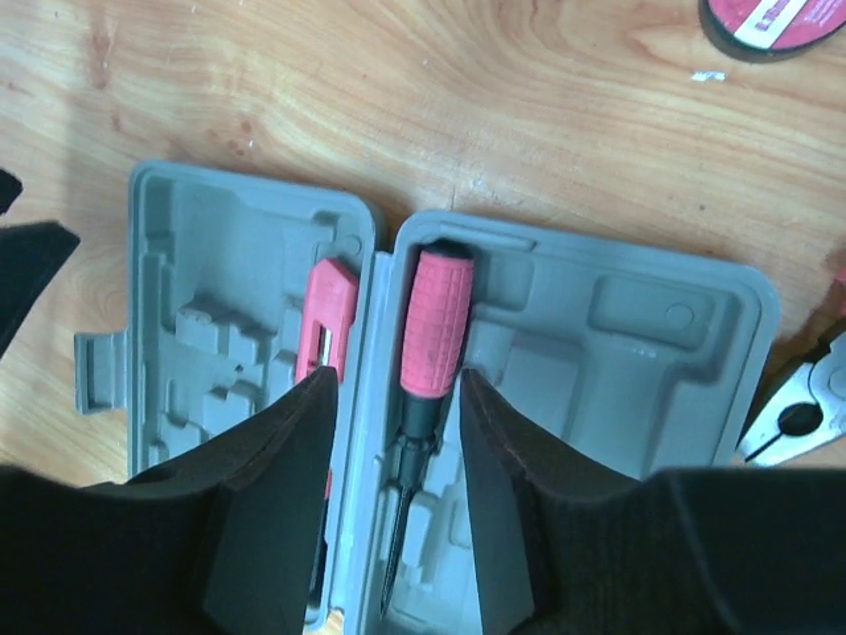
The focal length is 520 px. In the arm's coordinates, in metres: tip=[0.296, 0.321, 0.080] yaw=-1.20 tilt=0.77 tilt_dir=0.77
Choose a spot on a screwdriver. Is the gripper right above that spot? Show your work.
Screwdriver: pixel (439, 304)
Going straight down, the gripper lands at: (440, 350)
Error right in the picture ≈ 0.000 m
Error up in the picture ≈ 0.016 m
Picture right, in the arm's axes = (cos(yaw), sin(yaw)) = (cos(-1.20), sin(-1.20)) = (0.362, -0.932)
Picture up, in the arm's axes = (-sin(yaw), cos(yaw)) = (0.932, 0.362)
Move = error right × picture right + error up × picture up = 0.000 × (0.362, -0.932) + 0.016 × (0.932, 0.362) = (0.015, 0.006) m
Target = tip + move = (0.296, 0.321) + (0.015, 0.006) = (0.311, 0.327) m
Length of the move = √(0.015² + 0.006²) = 0.016 m
Lined up (within 0.02 m)? 0.016 < 0.02, so yes
